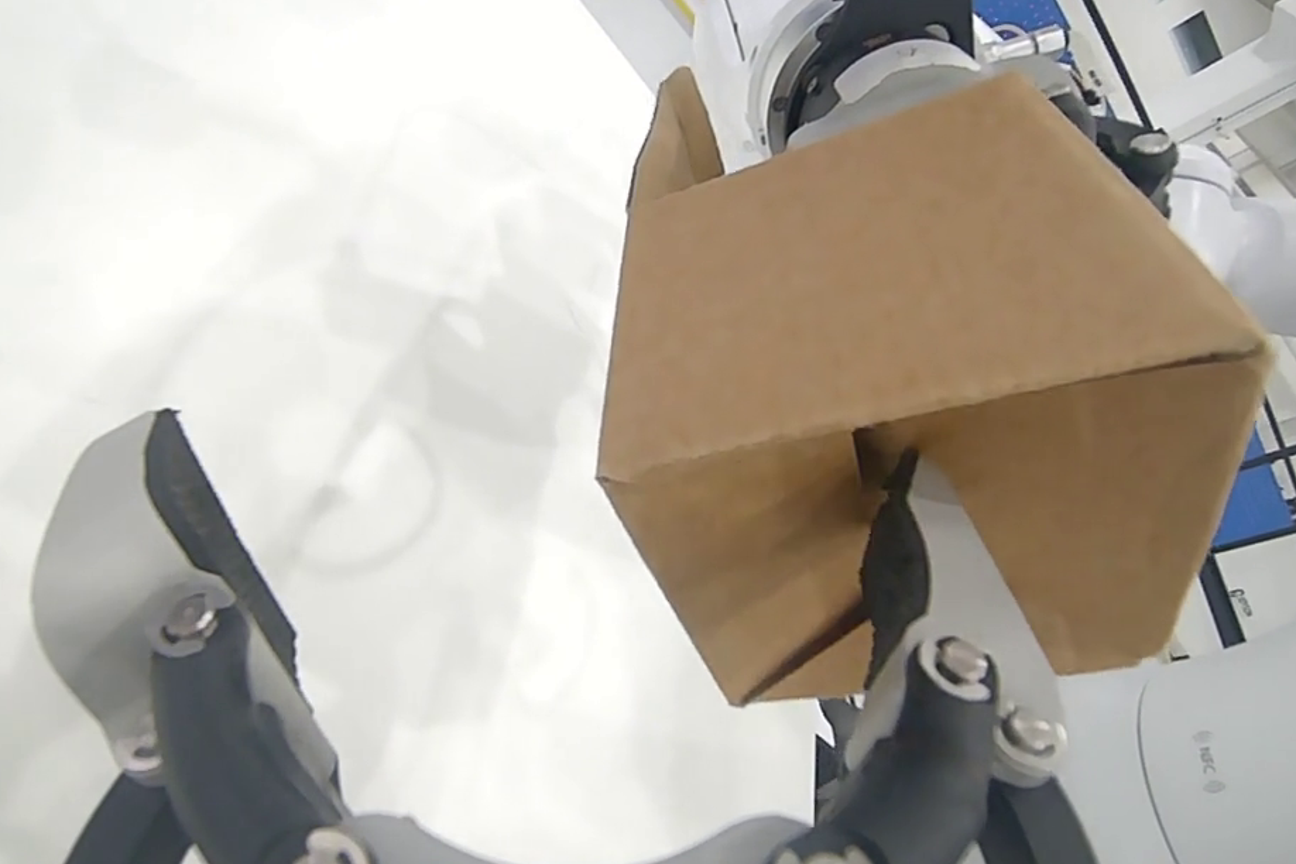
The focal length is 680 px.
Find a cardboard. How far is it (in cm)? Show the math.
Position in the image: (945, 278)
Opposite edges: (609, 385), (1261, 396)
Size in pixels = √((1261 - 609)² + (396 - 385)²) = 652 px
Real size ≈ 7.7 cm
Depth = focal length · real size / size in pixels = 680 · 7.7 / 652 = 8.0 cm
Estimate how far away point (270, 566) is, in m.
0.241
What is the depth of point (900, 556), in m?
0.103
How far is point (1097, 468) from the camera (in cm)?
8.8
